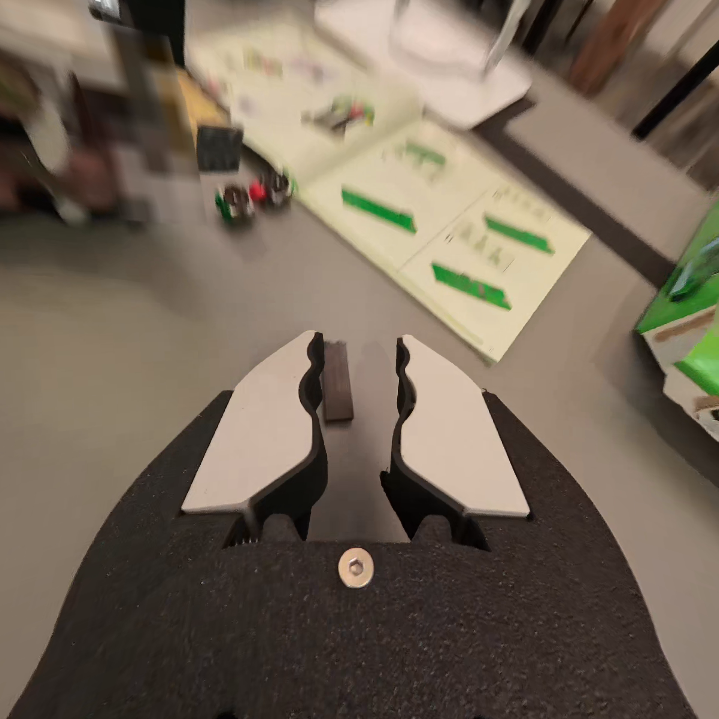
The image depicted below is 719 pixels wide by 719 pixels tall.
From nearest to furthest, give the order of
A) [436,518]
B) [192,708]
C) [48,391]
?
[192,708] < [436,518] < [48,391]

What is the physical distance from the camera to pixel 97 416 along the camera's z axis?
157 mm

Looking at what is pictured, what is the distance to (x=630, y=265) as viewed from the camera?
0.275 meters

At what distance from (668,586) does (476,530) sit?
22.2 cm

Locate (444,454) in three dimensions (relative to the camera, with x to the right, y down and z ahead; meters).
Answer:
(0.021, 0.023, 0.073)

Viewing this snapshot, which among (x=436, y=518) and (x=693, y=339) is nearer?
(x=436, y=518)

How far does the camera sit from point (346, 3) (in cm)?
34.4

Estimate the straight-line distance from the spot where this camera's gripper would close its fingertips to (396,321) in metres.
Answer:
0.074

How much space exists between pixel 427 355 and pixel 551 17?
6.872 feet

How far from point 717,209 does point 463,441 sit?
46.1 cm

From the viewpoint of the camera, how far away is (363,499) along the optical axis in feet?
0.545

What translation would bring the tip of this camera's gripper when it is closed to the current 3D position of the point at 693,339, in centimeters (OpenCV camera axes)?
(22.9, -0.4, 6.4)

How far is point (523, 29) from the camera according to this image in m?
1.901

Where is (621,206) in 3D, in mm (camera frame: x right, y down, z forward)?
(264, -155, 305)

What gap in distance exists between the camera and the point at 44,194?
177mm

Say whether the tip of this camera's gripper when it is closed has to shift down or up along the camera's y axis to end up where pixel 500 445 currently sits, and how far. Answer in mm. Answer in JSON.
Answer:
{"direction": "down", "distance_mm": 31}

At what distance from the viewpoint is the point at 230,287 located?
197mm

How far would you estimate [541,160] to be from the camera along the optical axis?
308mm

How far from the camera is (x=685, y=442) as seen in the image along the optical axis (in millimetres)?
216

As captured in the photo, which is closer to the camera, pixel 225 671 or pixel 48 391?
pixel 225 671

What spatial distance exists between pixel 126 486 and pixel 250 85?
1.084 feet

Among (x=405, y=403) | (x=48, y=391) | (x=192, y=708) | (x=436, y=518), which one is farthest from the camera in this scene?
(x=48, y=391)

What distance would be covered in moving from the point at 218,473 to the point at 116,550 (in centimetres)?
2.0

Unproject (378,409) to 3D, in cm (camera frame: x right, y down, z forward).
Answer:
(1.2, 3.1, 18.5)

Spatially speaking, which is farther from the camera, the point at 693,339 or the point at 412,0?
the point at 412,0

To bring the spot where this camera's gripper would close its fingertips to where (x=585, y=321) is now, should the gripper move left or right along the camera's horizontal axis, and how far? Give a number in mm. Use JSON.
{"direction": "right", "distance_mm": 180}

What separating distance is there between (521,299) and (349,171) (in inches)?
6.84
